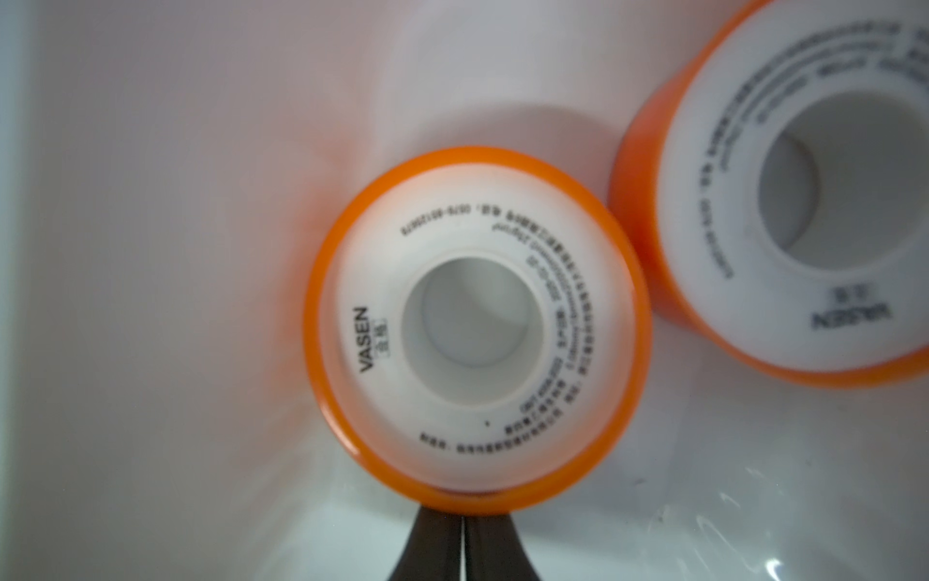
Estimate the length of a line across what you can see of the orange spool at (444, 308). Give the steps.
Real span ~ 7.2 cm
Edge pixels: (330, 232), (624, 428)
Apparent span = sqrt((624 - 330)**2 + (428 - 232)**2) = 353 px
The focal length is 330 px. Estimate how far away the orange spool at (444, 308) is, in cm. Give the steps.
Distance = focal length * real span / apparent span = 330 * 7.2 / 353 = 6.7 cm
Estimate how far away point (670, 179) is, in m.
0.063
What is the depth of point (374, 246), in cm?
6.9
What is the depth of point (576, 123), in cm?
8.3
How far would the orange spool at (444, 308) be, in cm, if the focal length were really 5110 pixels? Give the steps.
Distance = focal length * real span / apparent span = 5110 * 7.2 / 353 = 104.2 cm
